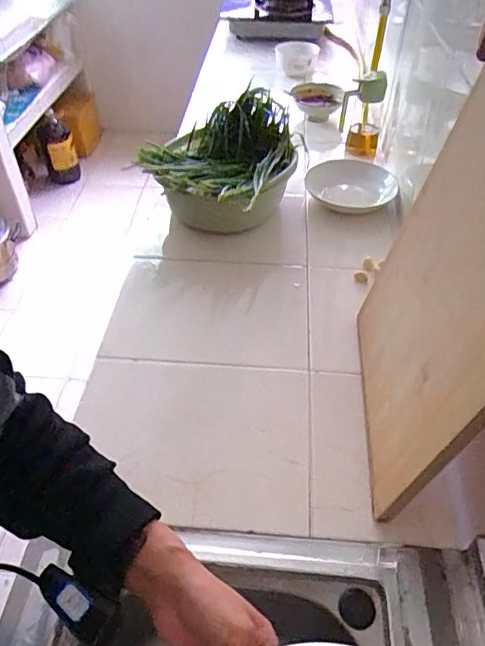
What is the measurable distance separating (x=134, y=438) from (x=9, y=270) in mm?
1721

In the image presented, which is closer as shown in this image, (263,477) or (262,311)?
(263,477)

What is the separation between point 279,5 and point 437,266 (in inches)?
75.24

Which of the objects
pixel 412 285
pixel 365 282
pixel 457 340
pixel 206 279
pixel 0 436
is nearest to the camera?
pixel 0 436

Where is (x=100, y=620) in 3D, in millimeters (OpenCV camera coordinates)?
(-107, 223, 383)

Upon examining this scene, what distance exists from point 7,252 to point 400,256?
186.7 cm

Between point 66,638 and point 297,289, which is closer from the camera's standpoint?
point 66,638

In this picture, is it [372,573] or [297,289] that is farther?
[297,289]

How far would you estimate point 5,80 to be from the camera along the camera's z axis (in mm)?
2475

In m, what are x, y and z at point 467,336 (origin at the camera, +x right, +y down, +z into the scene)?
(0.211, 0.012, 0.477)

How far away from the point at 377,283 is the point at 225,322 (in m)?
0.341

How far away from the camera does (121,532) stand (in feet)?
1.369

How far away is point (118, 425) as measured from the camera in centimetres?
70.6

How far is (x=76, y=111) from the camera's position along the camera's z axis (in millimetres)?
2630

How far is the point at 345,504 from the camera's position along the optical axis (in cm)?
63.8

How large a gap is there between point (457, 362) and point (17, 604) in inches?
21.19

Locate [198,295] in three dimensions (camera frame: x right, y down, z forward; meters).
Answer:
(-0.087, -0.055, 1.009)

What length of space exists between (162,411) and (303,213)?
0.619 metres

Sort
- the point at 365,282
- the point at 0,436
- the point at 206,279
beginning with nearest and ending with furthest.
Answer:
the point at 0,436
the point at 365,282
the point at 206,279

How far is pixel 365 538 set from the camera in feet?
2.002

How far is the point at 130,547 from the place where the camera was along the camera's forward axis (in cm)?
41.2

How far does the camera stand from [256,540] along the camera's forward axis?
60.7 cm

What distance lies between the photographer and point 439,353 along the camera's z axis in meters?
0.531
